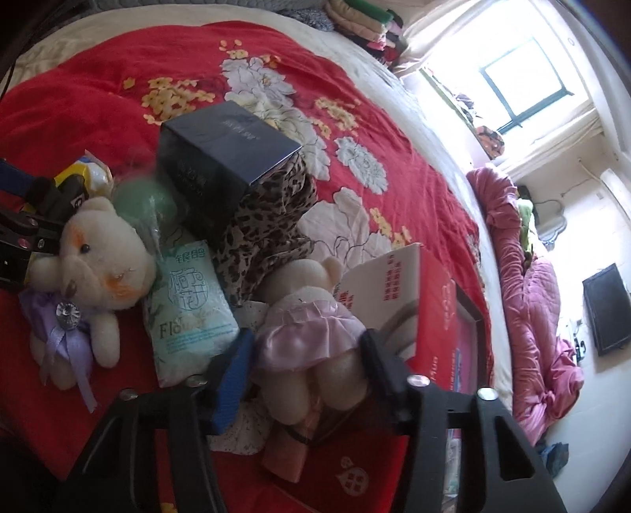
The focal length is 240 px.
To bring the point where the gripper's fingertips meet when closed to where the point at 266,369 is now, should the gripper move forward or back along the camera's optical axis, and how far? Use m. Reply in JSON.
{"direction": "back", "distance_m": 0.024}

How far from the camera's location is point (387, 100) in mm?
653

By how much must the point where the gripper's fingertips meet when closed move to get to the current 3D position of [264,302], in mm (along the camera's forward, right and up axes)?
(14, -29, 17)

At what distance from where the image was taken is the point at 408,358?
0.363 feet

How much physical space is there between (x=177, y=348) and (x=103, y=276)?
48mm

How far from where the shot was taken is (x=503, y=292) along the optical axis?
0.631m

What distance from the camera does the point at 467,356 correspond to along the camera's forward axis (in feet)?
1.027

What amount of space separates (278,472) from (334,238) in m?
0.193

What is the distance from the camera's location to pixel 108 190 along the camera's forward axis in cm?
9.3

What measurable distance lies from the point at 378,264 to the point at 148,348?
158 millimetres

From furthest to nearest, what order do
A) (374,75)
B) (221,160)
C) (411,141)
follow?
(374,75) → (411,141) → (221,160)

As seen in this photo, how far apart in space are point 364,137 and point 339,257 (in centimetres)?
28.7

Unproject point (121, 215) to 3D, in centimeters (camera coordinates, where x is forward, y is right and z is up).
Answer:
(9.5, -9.8, 2.8)

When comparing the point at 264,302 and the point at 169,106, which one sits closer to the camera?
the point at 264,302

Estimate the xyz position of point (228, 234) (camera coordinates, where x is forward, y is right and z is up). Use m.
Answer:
(0.132, -0.046, 0.020)

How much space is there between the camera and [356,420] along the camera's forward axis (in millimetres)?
106

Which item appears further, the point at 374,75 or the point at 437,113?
the point at 437,113

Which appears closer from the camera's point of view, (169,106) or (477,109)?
(169,106)

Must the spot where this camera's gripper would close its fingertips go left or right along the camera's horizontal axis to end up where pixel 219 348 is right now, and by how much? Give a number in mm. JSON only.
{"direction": "left", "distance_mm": 45}

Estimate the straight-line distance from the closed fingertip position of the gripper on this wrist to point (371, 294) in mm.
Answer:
51

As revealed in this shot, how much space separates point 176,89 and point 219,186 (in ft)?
0.640

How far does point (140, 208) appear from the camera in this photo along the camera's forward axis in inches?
4.00

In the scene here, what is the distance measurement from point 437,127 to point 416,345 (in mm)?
1444

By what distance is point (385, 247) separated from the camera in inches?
10.86

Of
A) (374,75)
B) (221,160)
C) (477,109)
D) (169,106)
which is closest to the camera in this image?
(221,160)

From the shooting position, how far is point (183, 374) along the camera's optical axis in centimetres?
9.8

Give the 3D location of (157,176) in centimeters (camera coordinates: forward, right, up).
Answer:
(13.1, -10.3, 6.3)
